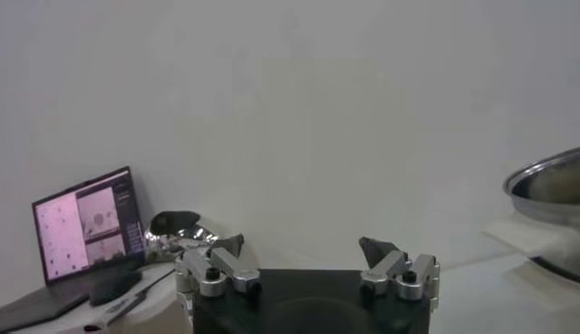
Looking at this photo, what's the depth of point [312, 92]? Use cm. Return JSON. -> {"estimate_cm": 69}
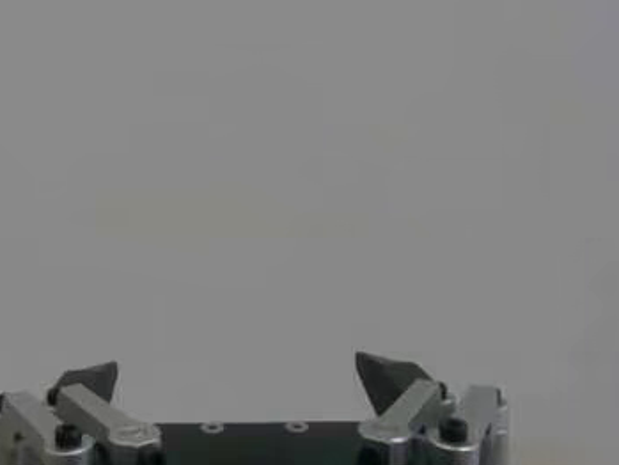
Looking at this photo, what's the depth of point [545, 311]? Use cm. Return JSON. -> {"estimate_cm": 48}
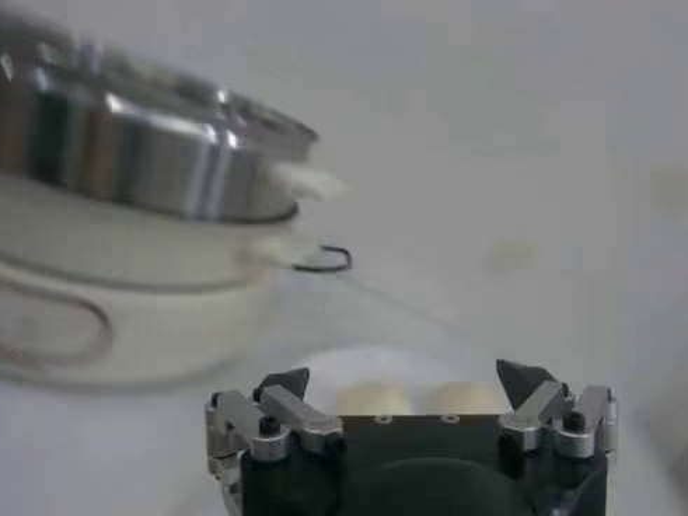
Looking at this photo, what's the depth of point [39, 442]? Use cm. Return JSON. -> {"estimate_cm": 29}
